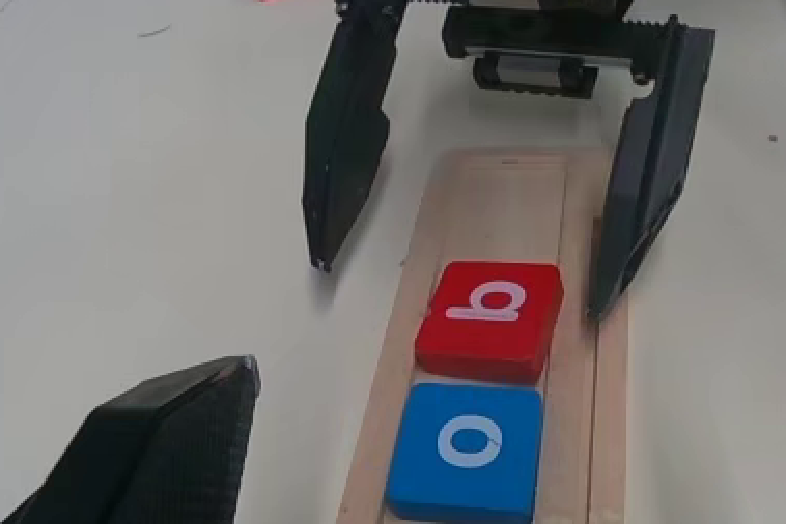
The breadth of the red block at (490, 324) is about 3.1 centimetres.
